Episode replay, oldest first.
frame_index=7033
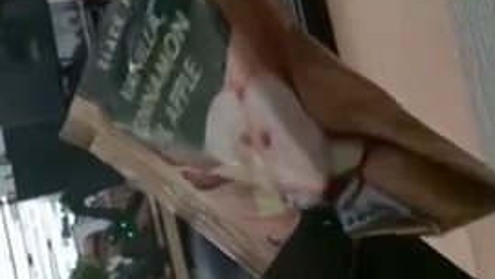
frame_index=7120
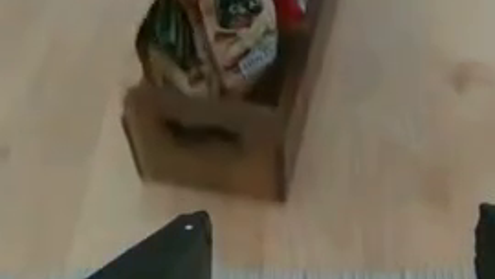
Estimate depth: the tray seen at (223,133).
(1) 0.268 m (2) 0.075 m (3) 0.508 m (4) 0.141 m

1

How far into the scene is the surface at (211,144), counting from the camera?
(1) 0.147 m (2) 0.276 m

2

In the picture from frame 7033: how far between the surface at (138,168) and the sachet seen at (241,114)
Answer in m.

0.028 m

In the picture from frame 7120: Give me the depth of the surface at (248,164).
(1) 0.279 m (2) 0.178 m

1

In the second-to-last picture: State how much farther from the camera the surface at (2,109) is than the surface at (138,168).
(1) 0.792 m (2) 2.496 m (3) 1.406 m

2

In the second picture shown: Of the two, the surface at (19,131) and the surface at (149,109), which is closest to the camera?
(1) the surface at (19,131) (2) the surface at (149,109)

2

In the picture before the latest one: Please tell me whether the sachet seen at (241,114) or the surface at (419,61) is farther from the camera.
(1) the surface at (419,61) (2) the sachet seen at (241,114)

1

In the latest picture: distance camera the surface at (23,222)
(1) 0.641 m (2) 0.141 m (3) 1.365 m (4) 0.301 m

4

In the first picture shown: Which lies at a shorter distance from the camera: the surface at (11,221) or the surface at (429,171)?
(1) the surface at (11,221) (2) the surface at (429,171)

2

